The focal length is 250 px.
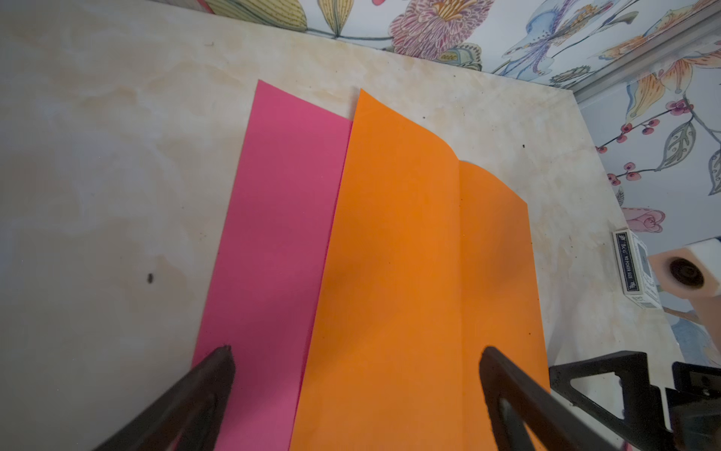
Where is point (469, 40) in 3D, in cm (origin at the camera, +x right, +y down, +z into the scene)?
(10.7, -16.1, 24.1)

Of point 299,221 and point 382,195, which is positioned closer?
point 299,221

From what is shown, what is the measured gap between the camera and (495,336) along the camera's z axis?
0.18 metres

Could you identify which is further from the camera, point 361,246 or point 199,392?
point 361,246

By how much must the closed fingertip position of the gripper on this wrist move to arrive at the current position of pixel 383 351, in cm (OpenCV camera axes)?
(1.4, 1.5, 3.8)

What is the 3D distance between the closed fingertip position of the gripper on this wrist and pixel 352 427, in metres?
0.04

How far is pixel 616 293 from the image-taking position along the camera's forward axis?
326 mm

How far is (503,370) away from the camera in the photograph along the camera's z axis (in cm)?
8.1

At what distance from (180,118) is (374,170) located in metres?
0.10

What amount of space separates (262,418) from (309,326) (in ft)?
0.12

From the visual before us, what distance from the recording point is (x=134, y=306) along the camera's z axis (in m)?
0.09

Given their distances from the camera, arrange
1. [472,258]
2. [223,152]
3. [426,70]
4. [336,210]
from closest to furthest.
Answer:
1. [223,152]
2. [336,210]
3. [472,258]
4. [426,70]

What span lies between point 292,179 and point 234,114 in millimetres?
40

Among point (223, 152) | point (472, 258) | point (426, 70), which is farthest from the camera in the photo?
point (426, 70)

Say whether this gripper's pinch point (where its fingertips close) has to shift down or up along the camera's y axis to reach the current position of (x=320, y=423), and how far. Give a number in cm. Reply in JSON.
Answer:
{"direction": "down", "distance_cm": 3.2}

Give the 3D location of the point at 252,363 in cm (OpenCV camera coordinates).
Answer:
(-4.2, 5.5, 10.2)

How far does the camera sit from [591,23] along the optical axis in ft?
0.96

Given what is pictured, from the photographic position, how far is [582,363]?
202mm

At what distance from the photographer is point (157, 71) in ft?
0.36

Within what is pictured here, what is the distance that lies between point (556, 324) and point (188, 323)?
287mm

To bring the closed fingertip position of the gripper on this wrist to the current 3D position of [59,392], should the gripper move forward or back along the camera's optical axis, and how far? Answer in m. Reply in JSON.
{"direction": "back", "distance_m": 0.020}

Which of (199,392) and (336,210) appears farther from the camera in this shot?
(336,210)

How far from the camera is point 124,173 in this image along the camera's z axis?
9.6 centimetres

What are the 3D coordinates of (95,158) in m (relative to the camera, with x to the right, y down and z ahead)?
(-0.097, -0.021, 0.093)

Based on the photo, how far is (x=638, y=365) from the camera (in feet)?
0.64

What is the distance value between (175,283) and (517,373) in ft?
0.40

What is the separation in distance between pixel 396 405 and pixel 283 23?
0.711 ft
